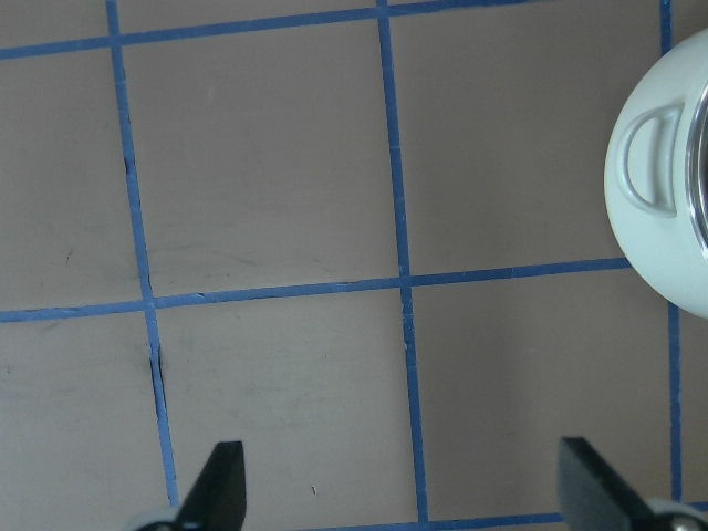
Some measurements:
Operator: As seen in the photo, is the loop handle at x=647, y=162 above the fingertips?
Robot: yes
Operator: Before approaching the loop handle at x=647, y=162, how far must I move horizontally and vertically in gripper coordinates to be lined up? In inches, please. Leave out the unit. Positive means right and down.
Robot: [7.3, -4.3]
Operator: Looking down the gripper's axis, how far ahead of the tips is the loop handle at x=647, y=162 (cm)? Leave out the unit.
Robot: 19.9
